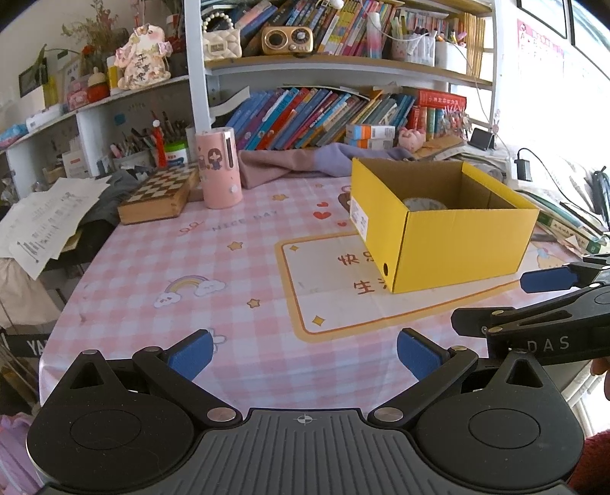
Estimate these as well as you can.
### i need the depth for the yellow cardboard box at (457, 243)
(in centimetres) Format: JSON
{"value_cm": 32.4}

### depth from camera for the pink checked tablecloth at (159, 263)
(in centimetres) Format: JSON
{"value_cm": 42.9}

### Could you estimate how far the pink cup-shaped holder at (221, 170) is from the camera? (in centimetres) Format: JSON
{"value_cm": 53.6}

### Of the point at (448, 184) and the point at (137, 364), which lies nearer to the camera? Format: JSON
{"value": "point at (137, 364)"}

